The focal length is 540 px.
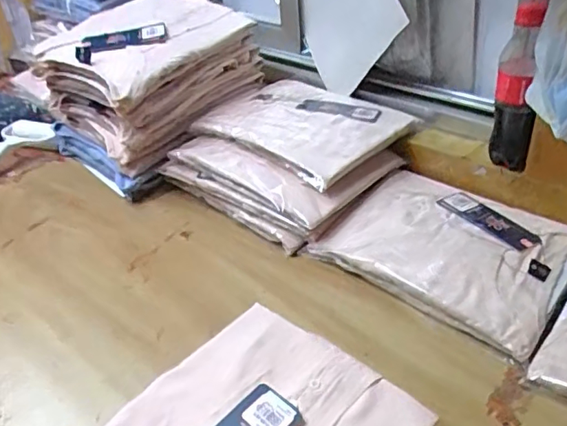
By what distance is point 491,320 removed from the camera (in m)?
0.523

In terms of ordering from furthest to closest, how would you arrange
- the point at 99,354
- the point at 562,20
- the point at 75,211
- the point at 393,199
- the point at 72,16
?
the point at 72,16
the point at 75,211
the point at 393,199
the point at 99,354
the point at 562,20

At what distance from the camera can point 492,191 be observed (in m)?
0.679

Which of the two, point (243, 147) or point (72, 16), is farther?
point (72, 16)

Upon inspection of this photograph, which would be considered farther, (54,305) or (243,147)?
(243,147)

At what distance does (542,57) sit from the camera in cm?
51.2

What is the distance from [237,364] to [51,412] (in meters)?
0.177

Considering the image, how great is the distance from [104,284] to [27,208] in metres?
0.243

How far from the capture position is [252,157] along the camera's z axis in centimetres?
70.7

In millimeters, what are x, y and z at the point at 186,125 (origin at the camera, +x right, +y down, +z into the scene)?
(-140, -127, 775)

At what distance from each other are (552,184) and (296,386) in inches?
15.30

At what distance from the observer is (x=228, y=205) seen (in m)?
0.708

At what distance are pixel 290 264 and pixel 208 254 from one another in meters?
0.109

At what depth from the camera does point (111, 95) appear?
0.692m

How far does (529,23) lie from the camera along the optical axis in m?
0.584

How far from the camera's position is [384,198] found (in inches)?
26.78

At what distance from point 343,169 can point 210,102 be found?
0.834 feet

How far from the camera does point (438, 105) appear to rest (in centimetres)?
76.0

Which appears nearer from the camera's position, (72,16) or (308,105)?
(308,105)

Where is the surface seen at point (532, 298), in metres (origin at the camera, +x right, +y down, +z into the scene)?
(0.253, 0.086, 0.548)

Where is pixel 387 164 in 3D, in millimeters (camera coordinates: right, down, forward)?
(140, -66, 727)

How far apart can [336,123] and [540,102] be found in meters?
0.282

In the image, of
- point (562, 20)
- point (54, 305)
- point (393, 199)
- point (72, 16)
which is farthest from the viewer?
point (72, 16)
